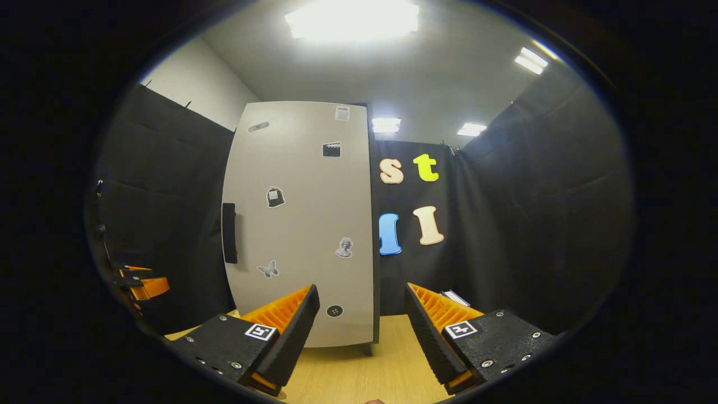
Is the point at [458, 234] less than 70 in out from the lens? Yes
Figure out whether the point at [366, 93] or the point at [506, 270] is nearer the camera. The point at [506, 270]
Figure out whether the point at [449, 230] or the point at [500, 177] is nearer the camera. The point at [500, 177]
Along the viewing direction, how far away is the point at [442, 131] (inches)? 114.0 in
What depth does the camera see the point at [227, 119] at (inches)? 63.1 in
